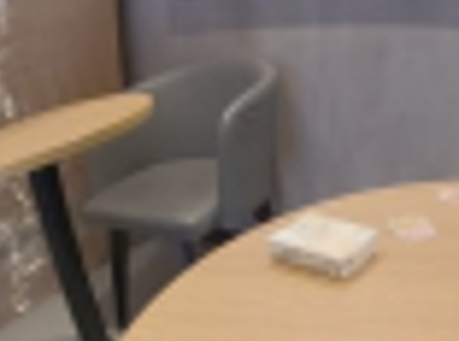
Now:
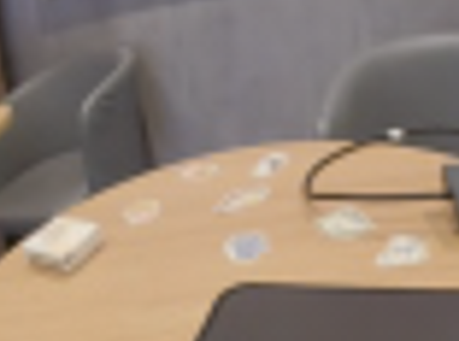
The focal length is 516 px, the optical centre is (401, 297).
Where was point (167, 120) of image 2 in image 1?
[301, 145]
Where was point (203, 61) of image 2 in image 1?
[347, 90]
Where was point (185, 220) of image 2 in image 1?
out of view
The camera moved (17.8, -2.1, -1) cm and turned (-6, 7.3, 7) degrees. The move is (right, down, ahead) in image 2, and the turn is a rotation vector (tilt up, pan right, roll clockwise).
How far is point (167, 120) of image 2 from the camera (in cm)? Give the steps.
Match in image 1: (301, 145)
Lens distortion: too large to triangulate
Estimated depth ≈ 152.4 cm
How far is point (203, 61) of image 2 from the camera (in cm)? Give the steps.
Match in image 1: (347, 90)
Lens distortion: too large to triangulate
Estimated depth ≈ 136.2 cm
